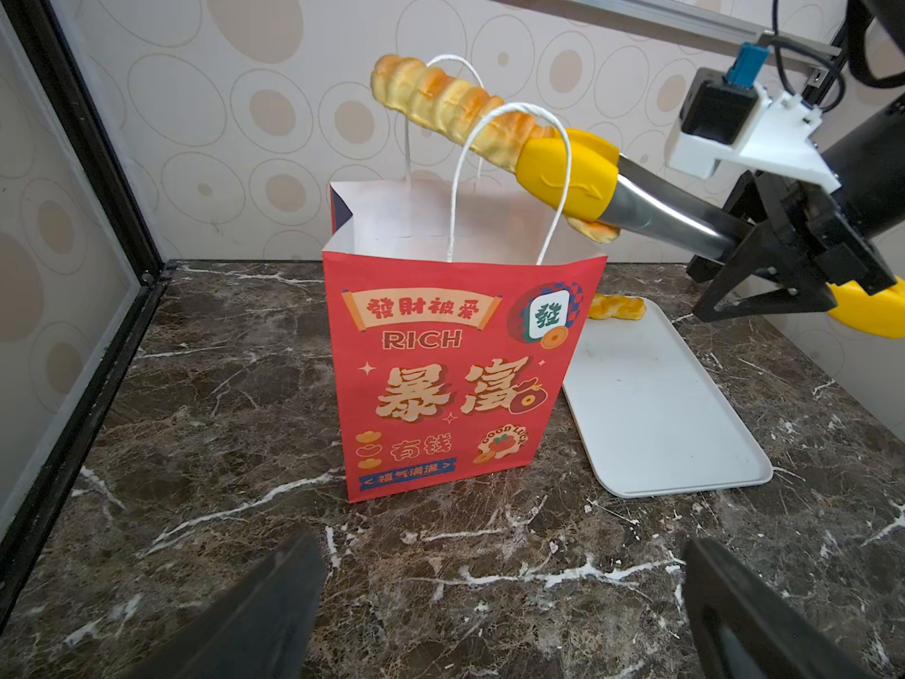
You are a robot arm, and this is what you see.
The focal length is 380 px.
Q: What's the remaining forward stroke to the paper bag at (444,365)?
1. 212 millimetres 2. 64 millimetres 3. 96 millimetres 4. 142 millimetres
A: 1. 212 millimetres
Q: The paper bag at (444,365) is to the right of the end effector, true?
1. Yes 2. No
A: 2. No
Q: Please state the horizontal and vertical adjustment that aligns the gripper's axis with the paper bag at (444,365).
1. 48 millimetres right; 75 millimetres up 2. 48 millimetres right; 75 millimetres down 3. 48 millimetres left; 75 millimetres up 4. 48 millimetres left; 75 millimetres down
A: 4. 48 millimetres left; 75 millimetres down
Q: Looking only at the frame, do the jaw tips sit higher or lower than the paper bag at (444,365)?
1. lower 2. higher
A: 1. lower
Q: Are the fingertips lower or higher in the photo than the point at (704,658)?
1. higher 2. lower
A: 1. higher
